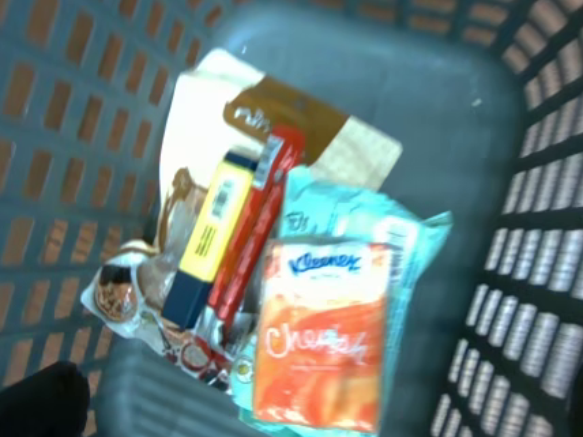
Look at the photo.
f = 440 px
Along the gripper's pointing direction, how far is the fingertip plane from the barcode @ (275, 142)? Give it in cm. 19.9cm
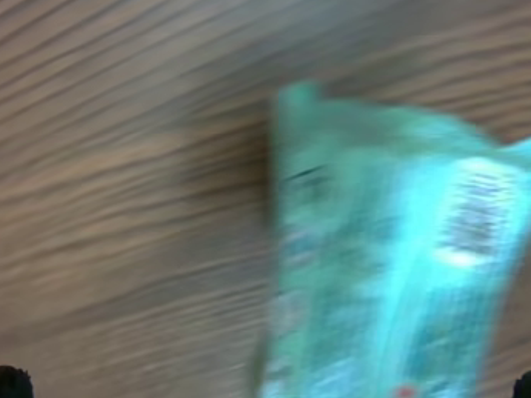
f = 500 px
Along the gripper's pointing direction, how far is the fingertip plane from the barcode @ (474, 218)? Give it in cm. 5.3cm
